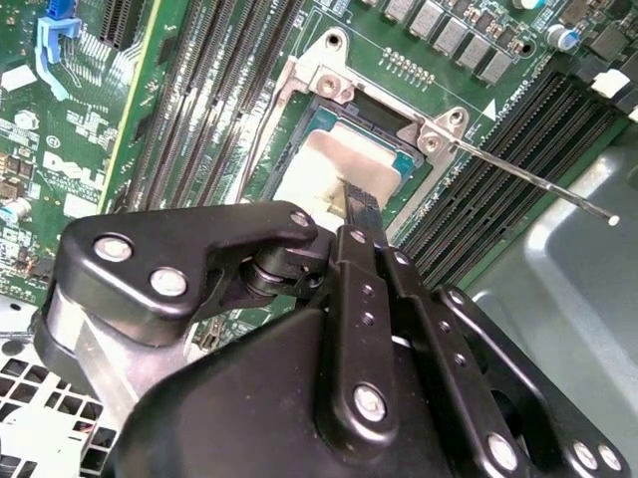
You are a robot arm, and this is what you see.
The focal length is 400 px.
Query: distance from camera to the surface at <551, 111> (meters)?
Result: 0.148 m
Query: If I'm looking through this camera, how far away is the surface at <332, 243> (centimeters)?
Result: 12.2 cm
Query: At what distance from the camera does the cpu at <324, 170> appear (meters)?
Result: 0.159 m
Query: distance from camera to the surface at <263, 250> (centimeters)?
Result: 10.9 cm
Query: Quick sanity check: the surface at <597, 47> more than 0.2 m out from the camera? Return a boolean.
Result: False
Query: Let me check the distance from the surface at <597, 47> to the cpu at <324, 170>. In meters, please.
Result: 0.105 m
